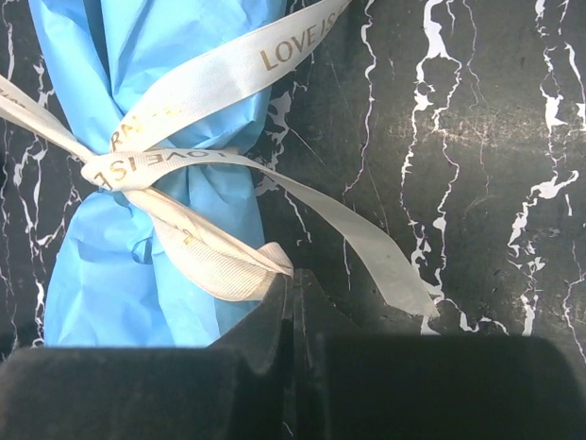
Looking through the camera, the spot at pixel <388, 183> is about 240 millimeters away.
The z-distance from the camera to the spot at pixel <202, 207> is 184 millimeters.
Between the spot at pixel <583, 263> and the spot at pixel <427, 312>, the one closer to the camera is the spot at pixel <583, 263>.
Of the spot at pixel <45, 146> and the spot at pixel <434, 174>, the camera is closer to the spot at pixel <434, 174>.
